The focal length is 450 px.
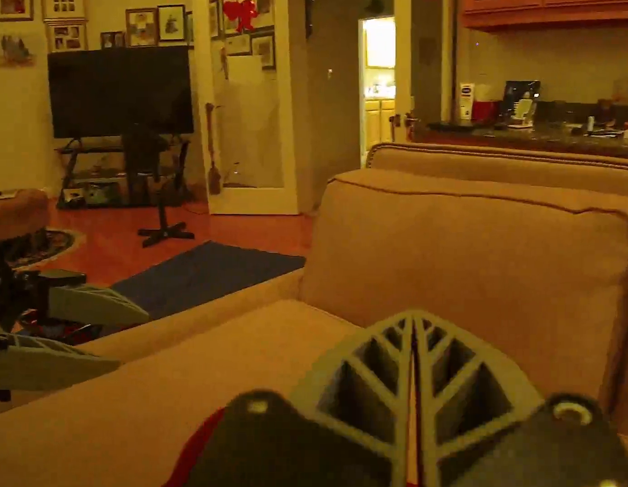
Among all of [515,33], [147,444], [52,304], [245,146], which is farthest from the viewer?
[245,146]

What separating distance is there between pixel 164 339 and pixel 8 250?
10.010 feet

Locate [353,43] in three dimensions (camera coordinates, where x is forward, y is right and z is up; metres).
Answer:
(3.745, 0.289, 1.749)

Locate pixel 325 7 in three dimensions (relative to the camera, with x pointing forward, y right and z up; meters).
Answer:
(3.509, 0.040, 1.943)

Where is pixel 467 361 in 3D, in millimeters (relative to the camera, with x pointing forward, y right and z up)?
(97, 33, -27)

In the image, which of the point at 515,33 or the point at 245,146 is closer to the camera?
the point at 515,33

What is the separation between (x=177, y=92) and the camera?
166.85 inches

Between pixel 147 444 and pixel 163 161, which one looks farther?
pixel 163 161

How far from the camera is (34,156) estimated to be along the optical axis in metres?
4.427

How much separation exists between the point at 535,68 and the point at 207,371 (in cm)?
211.4

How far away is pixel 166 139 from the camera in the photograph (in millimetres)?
4475

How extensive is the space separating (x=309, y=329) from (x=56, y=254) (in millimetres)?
3073

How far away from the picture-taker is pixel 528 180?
788 millimetres

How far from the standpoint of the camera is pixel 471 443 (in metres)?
0.071

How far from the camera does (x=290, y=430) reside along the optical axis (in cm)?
7.7

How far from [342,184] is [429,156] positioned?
212mm

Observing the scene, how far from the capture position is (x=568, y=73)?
1.876 m

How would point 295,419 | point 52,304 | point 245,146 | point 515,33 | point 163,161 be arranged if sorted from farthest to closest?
point 163,161, point 245,146, point 515,33, point 52,304, point 295,419

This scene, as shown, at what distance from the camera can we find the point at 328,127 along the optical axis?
3844 mm

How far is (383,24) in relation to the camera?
11.790 feet

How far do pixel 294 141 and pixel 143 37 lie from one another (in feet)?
7.598

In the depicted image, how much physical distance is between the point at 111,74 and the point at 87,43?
2.322 ft

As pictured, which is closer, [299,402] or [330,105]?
[299,402]
